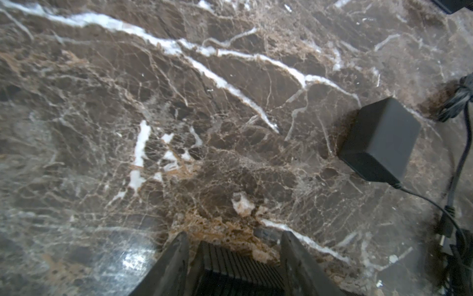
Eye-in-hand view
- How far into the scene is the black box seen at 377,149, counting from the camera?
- roughly 11.1 cm
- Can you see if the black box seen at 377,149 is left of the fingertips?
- no
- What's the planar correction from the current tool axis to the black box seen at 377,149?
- right: 9.7 cm; up: 3.7 cm
